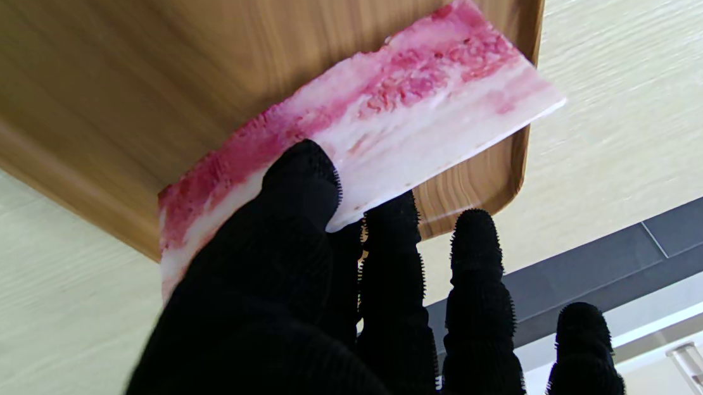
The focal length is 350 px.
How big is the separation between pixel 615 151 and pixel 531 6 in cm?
15.7

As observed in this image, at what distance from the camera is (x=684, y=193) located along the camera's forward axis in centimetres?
30.9

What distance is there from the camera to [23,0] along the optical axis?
4.40 inches

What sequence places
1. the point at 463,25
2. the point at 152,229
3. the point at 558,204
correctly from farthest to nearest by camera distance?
the point at 558,204 > the point at 152,229 > the point at 463,25

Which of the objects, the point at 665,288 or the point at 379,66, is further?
the point at 665,288

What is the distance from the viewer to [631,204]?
305 mm

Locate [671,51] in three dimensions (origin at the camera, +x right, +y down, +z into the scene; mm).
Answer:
(177, -81, 179)

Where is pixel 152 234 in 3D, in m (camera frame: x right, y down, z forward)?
(-0.112, 0.021, 0.202)

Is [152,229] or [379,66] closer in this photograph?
[379,66]

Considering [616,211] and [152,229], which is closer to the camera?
[152,229]

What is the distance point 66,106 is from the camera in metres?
0.140

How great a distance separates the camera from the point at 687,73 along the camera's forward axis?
19.4 cm

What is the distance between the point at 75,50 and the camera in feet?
0.412

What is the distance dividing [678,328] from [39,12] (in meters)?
0.482

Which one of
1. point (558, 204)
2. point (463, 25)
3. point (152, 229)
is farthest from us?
point (558, 204)

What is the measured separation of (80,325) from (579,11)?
37.8 centimetres

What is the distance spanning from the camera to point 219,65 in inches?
5.48

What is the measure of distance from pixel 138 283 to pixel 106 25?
181mm

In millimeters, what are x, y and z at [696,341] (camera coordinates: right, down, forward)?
(319, 134, 295)

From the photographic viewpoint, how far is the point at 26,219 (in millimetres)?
182

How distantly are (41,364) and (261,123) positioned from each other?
318 mm

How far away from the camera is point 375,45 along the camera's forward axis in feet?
0.478

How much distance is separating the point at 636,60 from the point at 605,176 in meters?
0.109
